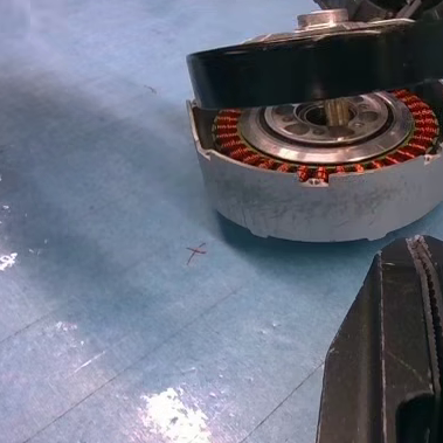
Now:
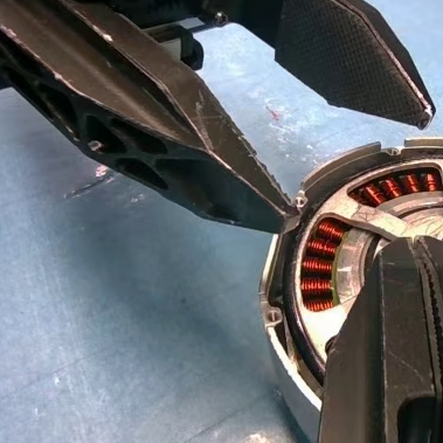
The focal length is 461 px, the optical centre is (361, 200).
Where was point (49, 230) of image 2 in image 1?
out of view
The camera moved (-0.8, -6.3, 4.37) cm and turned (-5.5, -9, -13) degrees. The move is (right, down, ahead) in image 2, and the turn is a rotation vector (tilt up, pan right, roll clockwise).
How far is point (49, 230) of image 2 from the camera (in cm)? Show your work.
Same point in image 1: out of view, so can't triangulate
Estimated depth ≈ 14.5 cm
